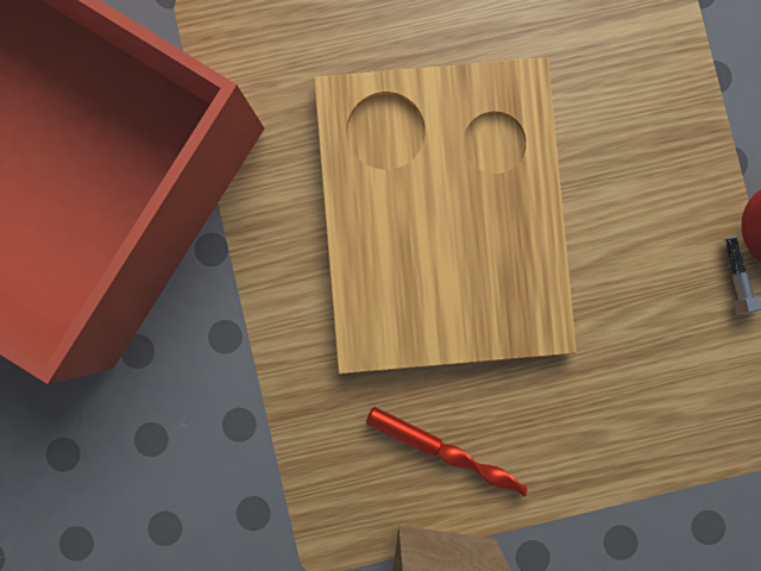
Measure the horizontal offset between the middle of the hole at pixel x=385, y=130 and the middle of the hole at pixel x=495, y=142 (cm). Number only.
5.8

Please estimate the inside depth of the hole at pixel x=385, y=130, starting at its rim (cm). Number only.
0.6

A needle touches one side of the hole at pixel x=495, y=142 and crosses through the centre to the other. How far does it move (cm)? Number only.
3.3

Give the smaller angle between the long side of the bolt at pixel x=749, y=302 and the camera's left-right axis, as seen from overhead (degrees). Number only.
77

